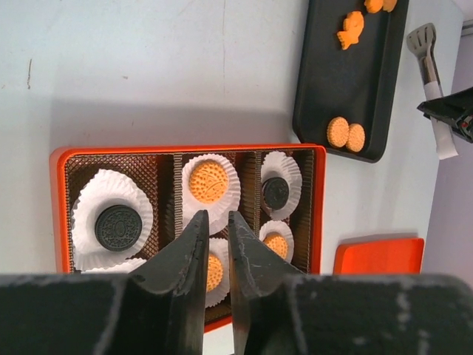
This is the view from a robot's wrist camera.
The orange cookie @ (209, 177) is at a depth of 36.7 centimeters.
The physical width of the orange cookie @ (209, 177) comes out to 4.8 centimeters.
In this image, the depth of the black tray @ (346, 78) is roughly 51.8 centimeters.
